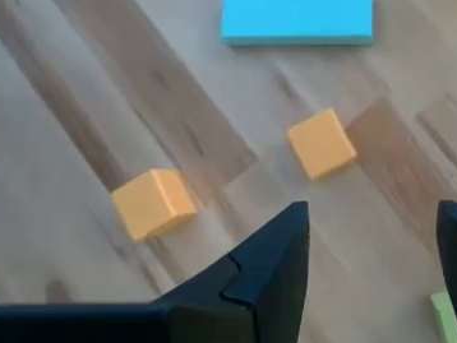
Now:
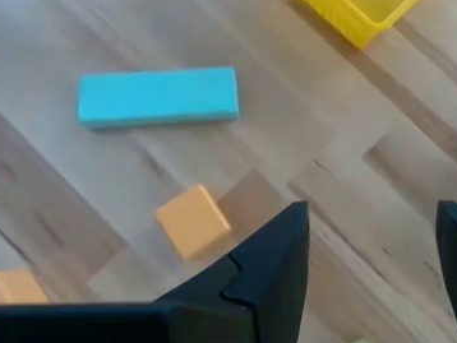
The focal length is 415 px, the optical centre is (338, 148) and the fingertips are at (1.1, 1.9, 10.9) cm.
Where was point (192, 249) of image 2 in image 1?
[318, 171]
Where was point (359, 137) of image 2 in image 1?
out of view
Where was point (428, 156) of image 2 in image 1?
out of view
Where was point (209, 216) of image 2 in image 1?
[337, 141]
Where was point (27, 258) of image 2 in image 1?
[175, 161]
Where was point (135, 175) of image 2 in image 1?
[269, 94]
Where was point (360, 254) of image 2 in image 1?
out of view
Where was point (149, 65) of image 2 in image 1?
out of view
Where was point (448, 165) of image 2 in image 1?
out of view
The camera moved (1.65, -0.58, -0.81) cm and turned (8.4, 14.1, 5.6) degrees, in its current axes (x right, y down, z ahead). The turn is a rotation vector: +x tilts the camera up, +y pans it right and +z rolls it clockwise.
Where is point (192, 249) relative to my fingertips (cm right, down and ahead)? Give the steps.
Match in image 1: (318, 171)
Lens distortion: small, but the point shifts too little to triangulate reliably
Depth by eye ≈ 21.4 cm
Right of the camera = (x - centre x) · depth / focal length = (192 - 338) · 21.4 / 415 = -7.5 cm
Down from the camera = (y - centre y) · depth / focal length = (249 - 148) · 21.4 / 415 = 5.2 cm
From the fingertips = (right, down, depth) - fingertips = (-7.5, 5.2, 21.4) - (1.1, 1.9, 10.9) = (-8.6, 3.3, 10.5) cm
Between the fingers? no
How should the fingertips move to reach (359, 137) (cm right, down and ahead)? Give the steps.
Match in image 1: out of view, so can't triangulate
Depth by eye ≈ 27.4 cm
Right of the camera = (x - centre x) · depth / focal length = (359 - 338) · 27.4 / 415 = 1.4 cm
Down from the camera = (y - centre y) · depth / focal length = (137 - 148) · 27.4 / 415 = -0.7 cm
From the fingertips = (right, down, depth) - fingertips = (1.4, -0.7, 27.4) - (1.1, 1.9, 10.9) = (0.3, -2.6, 16.5) cm
Between the fingers? no
